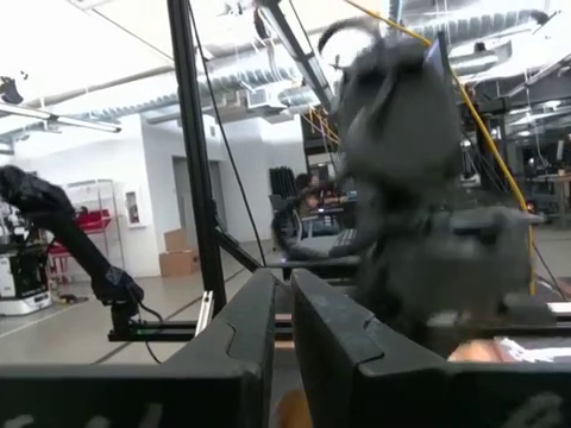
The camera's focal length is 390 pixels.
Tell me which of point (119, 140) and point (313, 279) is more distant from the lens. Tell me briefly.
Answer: Point (119, 140) is further.
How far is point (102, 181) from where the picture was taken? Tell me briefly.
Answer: Approximately 5.14 metres.
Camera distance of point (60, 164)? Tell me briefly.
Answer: 5.11 metres or so.
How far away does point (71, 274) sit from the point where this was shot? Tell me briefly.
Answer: About 4.78 metres from the camera.
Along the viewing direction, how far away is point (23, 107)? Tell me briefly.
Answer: Somewhere near 4.54 metres.
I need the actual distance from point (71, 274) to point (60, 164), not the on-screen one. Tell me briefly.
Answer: About 1.55 metres apart.
